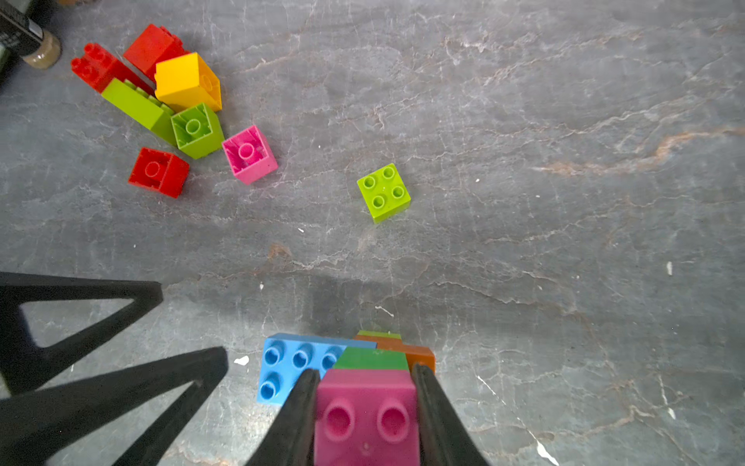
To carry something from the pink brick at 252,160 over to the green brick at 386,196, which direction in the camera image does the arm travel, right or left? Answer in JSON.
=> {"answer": "right"}
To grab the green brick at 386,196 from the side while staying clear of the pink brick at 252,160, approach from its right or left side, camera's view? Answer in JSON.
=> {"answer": "right"}
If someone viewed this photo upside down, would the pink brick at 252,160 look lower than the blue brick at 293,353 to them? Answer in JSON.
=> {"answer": "yes"}
